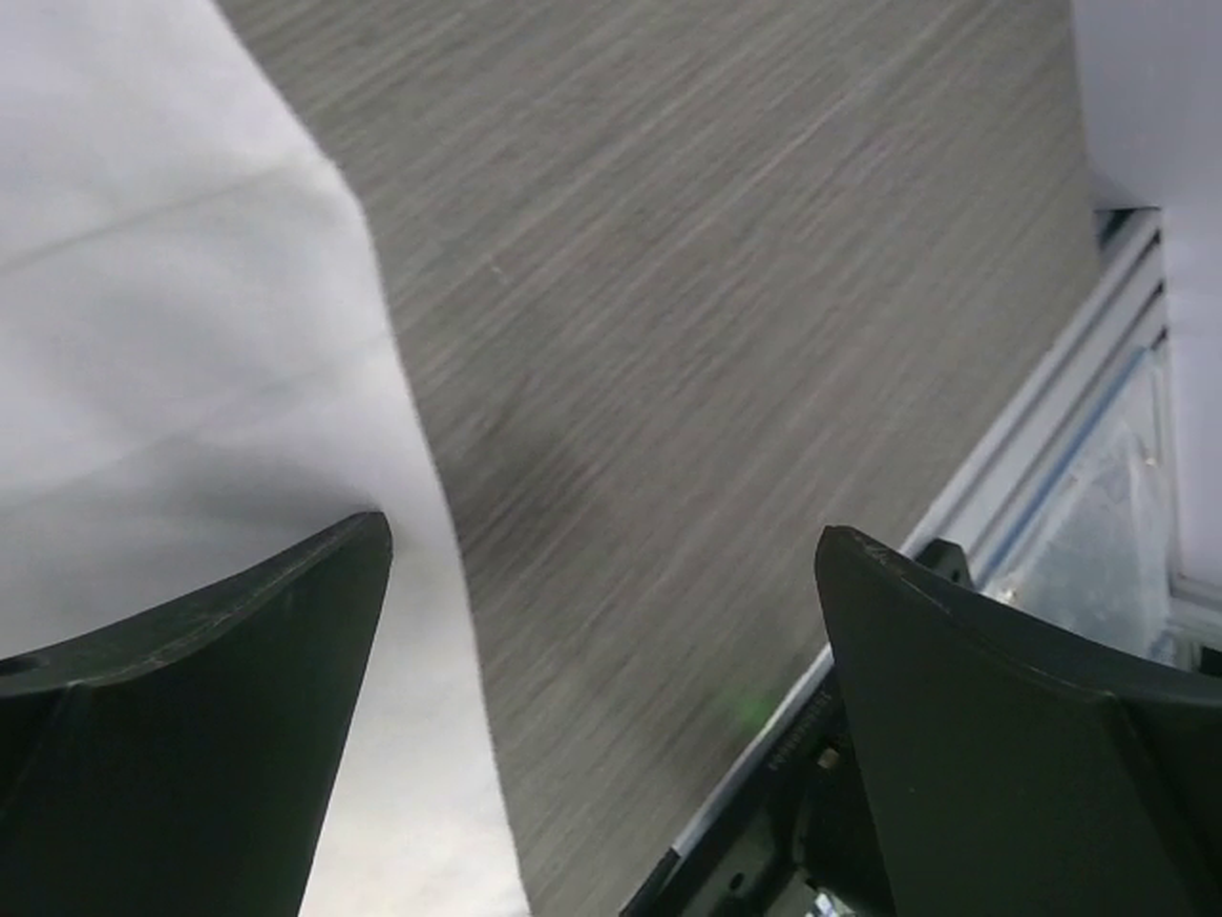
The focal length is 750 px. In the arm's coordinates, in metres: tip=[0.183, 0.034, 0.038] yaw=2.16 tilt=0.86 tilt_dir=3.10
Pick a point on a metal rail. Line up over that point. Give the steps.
Metal rail: at (1064, 438)
Going straight down, the gripper lands at: (523, 509)
Offset right in the image ≈ 0.289 m
Offset up in the image ≈ -0.015 m (measured in the arm's xy plane; from this camera angle, the point appears above the landing spot)
Image right, in the arm's axes = (cos(yaw), sin(yaw)) = (cos(2.16), sin(2.16)) = (-0.556, 0.831)
Image up, in the arm's axes = (-sin(yaw), cos(yaw)) = (-0.831, -0.556)
Move = offset right * image right + offset up * image up = 0.289 * (-0.556, 0.831) + (-0.015) * (-0.831, -0.556) = (-0.148, 0.248) m
New position = tip + move = (0.183, 0.034) + (-0.148, 0.248) = (0.035, 0.282) m
Length of the move = sqrt((-0.148)^2 + 0.248^2) = 0.289 m
Lined up already (within 0.02 m)? 0.289 >= 0.02, so no
